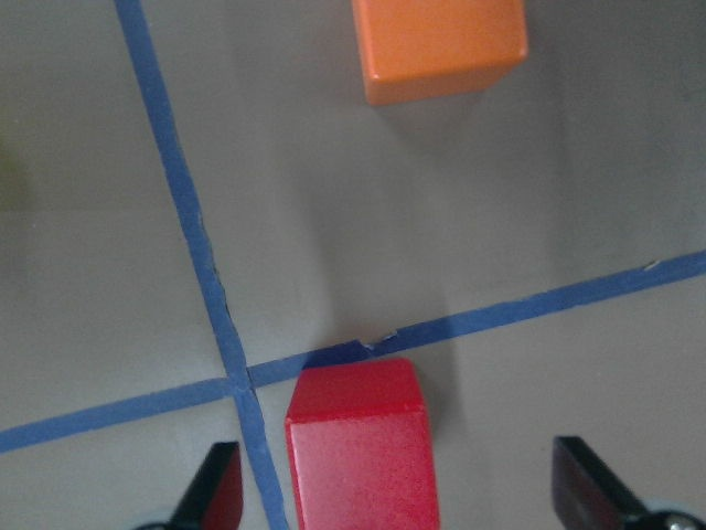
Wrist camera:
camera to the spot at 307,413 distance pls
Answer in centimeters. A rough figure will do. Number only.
17
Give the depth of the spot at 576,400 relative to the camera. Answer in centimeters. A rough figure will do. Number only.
22
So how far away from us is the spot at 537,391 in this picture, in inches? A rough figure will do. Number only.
9
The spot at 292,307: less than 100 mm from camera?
no
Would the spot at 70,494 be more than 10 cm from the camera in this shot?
yes
